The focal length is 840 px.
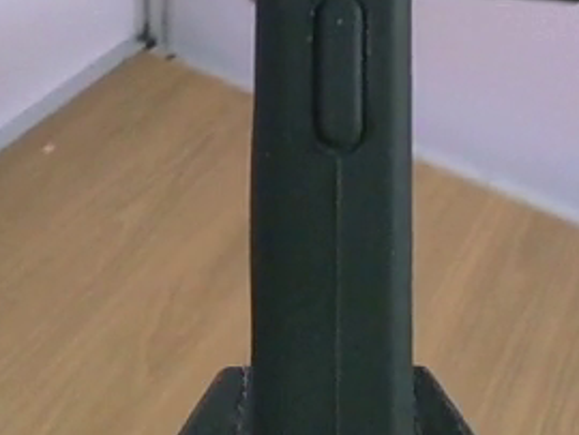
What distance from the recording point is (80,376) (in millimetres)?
579

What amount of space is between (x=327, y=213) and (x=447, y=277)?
622 millimetres

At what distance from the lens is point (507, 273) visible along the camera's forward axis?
2.237ft

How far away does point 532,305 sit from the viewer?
66.0cm

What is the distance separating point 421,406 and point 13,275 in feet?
1.952

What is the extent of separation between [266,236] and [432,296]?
1.982 feet

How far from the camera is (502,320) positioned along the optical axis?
2.120ft

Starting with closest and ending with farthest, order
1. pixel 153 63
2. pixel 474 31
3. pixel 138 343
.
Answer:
pixel 138 343 < pixel 474 31 < pixel 153 63

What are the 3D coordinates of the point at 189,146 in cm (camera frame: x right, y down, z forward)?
(-8.9, -6.5, 75.8)

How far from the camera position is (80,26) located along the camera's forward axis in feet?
2.665

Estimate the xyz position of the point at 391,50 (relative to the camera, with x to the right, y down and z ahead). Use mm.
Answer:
(8, -13, 66)

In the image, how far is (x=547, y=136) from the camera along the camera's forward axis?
0.761 metres

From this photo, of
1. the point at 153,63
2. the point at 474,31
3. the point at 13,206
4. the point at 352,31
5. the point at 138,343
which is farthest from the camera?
the point at 153,63

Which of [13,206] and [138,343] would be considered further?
[13,206]

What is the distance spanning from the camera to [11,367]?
580 millimetres

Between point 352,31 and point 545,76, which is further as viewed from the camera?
point 545,76

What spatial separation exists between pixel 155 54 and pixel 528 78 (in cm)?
37.3

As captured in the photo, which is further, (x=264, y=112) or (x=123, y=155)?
(x=123, y=155)

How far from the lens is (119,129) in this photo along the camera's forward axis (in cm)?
76.7

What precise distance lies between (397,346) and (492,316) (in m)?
0.605

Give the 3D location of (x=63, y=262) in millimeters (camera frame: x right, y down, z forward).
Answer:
(-170, 32, 648)

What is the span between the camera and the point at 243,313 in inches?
24.78

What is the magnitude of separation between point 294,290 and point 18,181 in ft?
2.230
